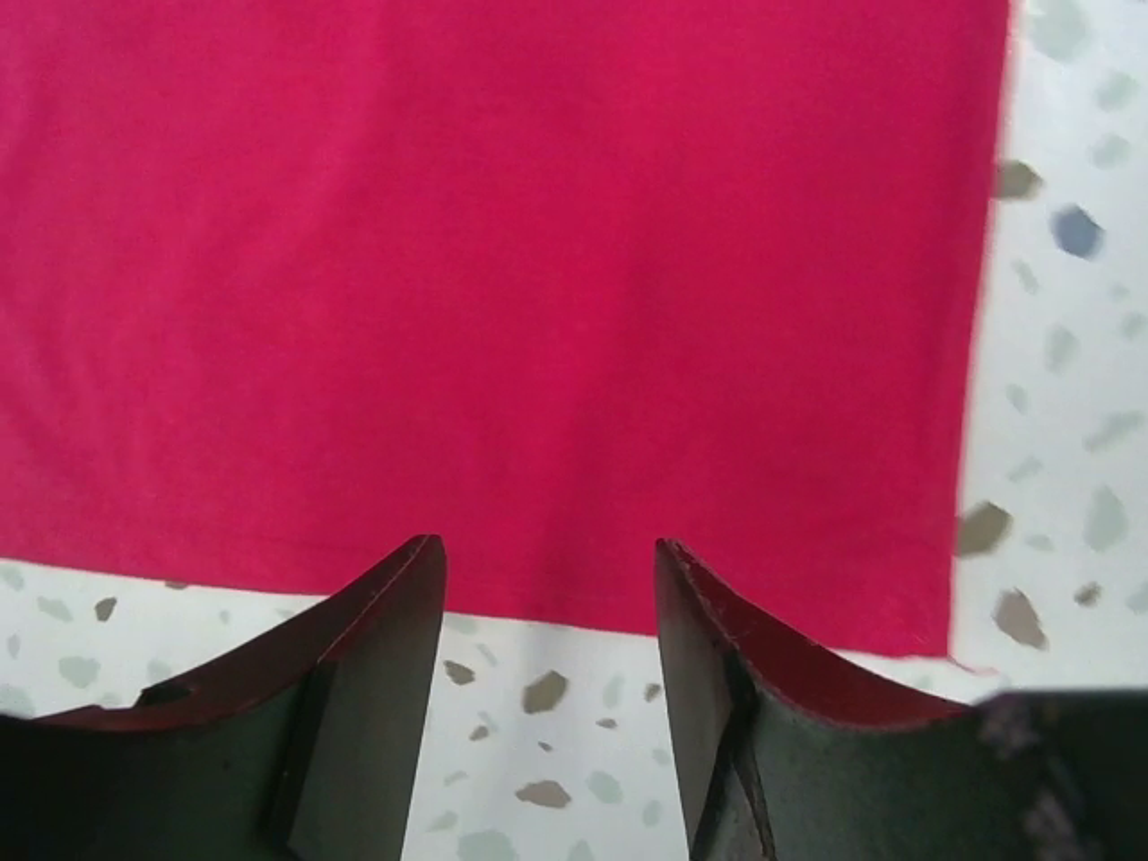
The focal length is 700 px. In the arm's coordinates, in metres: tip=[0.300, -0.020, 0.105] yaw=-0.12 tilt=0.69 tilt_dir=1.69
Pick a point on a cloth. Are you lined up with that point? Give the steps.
Cloth: pixel (551, 286)
Going straight down, the gripper lands at: (610, 461)
Offset right in the picture ≈ -0.020 m
Offset up in the picture ≈ 0.059 m
Picture right, in the arm's axes = (cos(yaw), sin(yaw)) = (cos(-0.12), sin(-0.12)) = (0.993, -0.120)
Picture up, in the arm's axes = (-sin(yaw), cos(yaw)) = (0.120, 0.993)
Move = offset right · picture right + offset up · picture up = -0.020 · (0.993, -0.120) + 0.059 · (0.120, 0.993) = (-0.013, 0.061) m
New position = tip + move = (0.300, -0.020) + (-0.013, 0.061) = (0.287, 0.041) m
Length of the move = √((-0.013)² + 0.061²) = 0.062 m
Lined up (within 0.02 m)? 0.062 ≥ 0.02, so no
